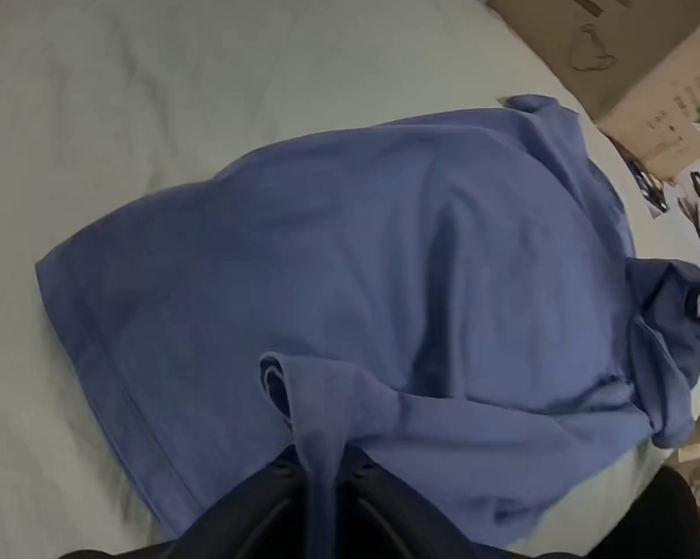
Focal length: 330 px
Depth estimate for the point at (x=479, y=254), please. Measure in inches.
around 8.0 inches
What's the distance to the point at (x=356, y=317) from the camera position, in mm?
around 167 millimetres
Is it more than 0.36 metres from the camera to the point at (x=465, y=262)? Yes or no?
no
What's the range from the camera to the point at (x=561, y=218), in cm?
around 25.1 centimetres
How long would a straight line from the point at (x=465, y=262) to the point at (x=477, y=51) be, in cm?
around 42.2 centimetres
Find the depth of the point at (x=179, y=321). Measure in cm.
around 13.8 centimetres
